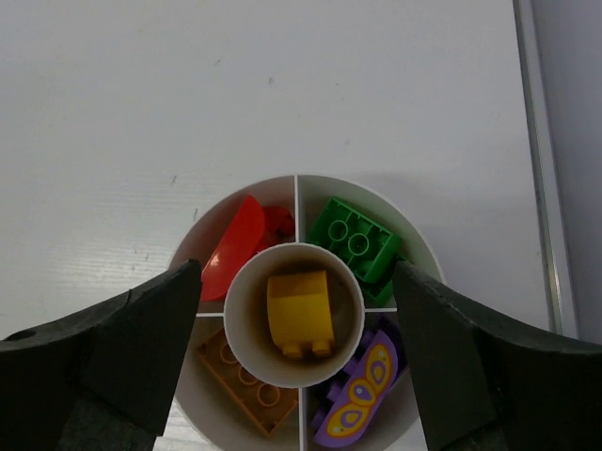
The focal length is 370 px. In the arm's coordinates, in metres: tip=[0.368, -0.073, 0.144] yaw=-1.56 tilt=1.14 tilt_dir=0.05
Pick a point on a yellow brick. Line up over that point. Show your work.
Yellow brick: at (300, 312)
Going straight down, the gripper lands at: (302, 277)
Error right in the image ≈ -0.001 m
Error up in the image ≈ -0.016 m
Image right, in the arm's axes = (cos(yaw), sin(yaw)) = (cos(-1.56), sin(-1.56)) = (0.011, -1.000)
Image up, in the arm's axes = (-sin(yaw), cos(yaw)) = (1.000, 0.011)
Move = error right · image right + error up · image up = -0.001 · (0.011, -1.000) + (-0.016) · (1.000, 0.011) = (-0.016, 0.001) m
Target = tip + move = (0.368, -0.073) + (-0.016, 0.001) = (0.352, -0.072) m
Length of the move = √((-0.016)² + 0.001²) = 0.016 m
Already lined up (within 0.02 m)? 0.016 < 0.02, so yes
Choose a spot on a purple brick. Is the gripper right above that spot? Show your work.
Purple brick: at (357, 399)
Going straight down, the gripper lands at: (302, 277)
Error right in the image ≈ 0.025 m
Error up in the image ≈ -0.057 m
Image right, in the arm's axes = (cos(yaw), sin(yaw)) = (cos(-1.56), sin(-1.56)) = (0.011, -1.000)
Image up, in the arm's axes = (-sin(yaw), cos(yaw)) = (1.000, 0.011)
Move = error right · image right + error up · image up = 0.025 · (0.011, -1.000) + (-0.057) · (1.000, 0.011) = (-0.057, -0.026) m
Target = tip + move = (0.368, -0.073) + (-0.057, -0.026) = (0.311, -0.099) m
Length of the move = √((-0.057)² + (-0.026)²) = 0.063 m
Lined up (within 0.02 m)? 0.063 ≥ 0.02, so no
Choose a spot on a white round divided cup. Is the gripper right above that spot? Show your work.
White round divided cup: at (414, 242)
Going straight down, the gripper lands at: (302, 277)
Error right in the image ≈ 0.057 m
Error up in the image ≈ 0.020 m
Image right, in the arm's axes = (cos(yaw), sin(yaw)) = (cos(-1.56), sin(-1.56)) = (0.011, -1.000)
Image up, in the arm's axes = (-sin(yaw), cos(yaw)) = (1.000, 0.011)
Move = error right · image right + error up · image up = 0.057 · (0.011, -1.000) + 0.020 · (1.000, 0.011) = (0.021, -0.057) m
Target = tip + move = (0.368, -0.073) + (0.021, -0.057) = (0.389, -0.130) m
Length of the move = √(0.021² + (-0.057)²) = 0.061 m
Lined up (within 0.02 m)? 0.061 ≥ 0.02, so no
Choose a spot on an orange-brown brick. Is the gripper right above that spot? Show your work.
Orange-brown brick: at (243, 385)
Going straight down, the gripper lands at: (302, 277)
Error right in the image ≈ -0.037 m
Error up in the image ≈ -0.055 m
Image right, in the arm's axes = (cos(yaw), sin(yaw)) = (cos(-1.56), sin(-1.56)) = (0.011, -1.000)
Image up, in the arm's axes = (-sin(yaw), cos(yaw)) = (1.000, 0.011)
Move = error right · image right + error up · image up = -0.037 · (0.011, -1.000) + (-0.055) · (1.000, 0.011) = (-0.055, 0.036) m
Target = tip + move = (0.368, -0.073) + (-0.055, 0.036) = (0.313, -0.037) m
Length of the move = √((-0.055)² + 0.036²) = 0.066 m
Lined up (within 0.02 m)? 0.066 ≥ 0.02, so no
